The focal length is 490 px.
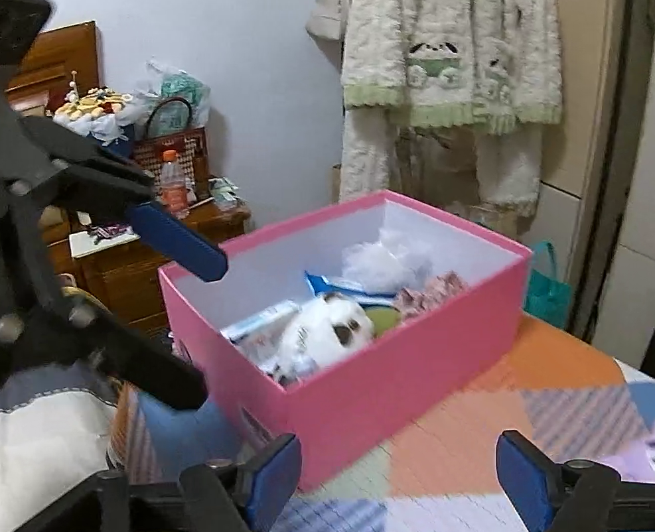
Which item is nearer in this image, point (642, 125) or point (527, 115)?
point (642, 125)

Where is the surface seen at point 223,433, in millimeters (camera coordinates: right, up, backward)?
(-91, -139, -396)

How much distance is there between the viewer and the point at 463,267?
0.509 m

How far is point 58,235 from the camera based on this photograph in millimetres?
1174

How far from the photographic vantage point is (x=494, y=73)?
1.049 meters

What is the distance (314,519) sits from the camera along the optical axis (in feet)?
1.047

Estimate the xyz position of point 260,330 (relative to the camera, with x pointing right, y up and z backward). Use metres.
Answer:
(-0.063, -0.059, -0.458)

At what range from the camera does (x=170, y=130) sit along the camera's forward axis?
1312 mm

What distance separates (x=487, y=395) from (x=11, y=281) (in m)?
0.398

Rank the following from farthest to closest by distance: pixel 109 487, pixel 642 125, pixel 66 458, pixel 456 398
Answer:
1. pixel 642 125
2. pixel 66 458
3. pixel 456 398
4. pixel 109 487

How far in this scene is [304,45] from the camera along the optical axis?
4.915 feet

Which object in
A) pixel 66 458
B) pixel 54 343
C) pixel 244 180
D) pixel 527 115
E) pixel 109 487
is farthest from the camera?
pixel 244 180

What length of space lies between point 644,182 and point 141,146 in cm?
126.9

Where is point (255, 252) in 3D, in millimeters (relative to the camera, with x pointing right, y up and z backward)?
(-71, 14, -484)

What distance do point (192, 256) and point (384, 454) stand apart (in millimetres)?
233

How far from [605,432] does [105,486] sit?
1.366ft

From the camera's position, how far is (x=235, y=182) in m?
1.602

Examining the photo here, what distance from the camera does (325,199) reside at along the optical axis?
1.781 m

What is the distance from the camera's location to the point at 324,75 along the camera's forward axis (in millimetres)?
1578

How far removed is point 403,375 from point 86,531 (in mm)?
305

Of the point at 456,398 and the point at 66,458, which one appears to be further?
the point at 66,458

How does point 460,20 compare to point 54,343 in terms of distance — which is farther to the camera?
point 460,20

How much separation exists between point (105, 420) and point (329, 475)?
58.0 centimetres
